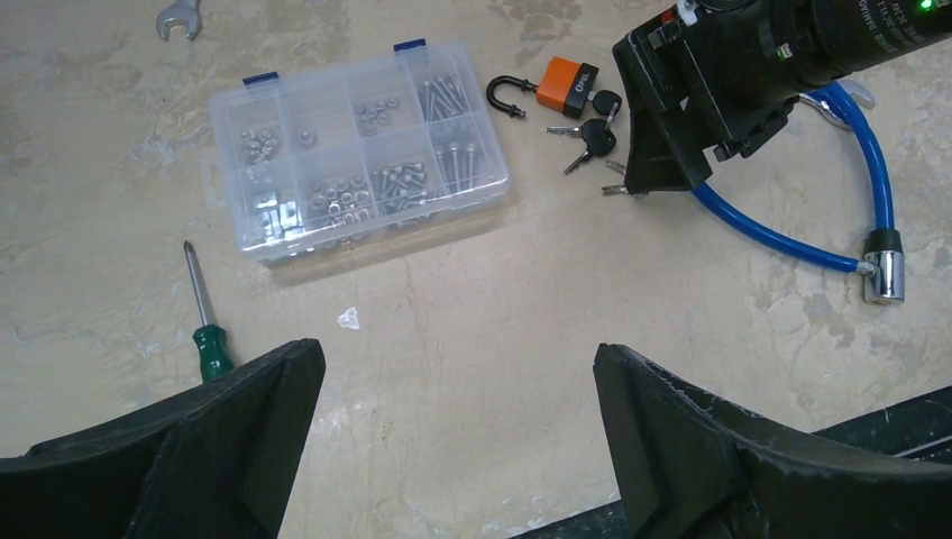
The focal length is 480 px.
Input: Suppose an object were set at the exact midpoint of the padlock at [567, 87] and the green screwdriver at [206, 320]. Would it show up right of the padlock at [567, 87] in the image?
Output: no
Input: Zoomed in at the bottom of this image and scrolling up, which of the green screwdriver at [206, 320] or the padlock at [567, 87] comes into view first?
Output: the green screwdriver
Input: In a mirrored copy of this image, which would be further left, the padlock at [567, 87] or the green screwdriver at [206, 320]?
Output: the padlock
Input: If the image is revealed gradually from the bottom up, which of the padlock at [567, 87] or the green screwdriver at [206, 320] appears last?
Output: the padlock
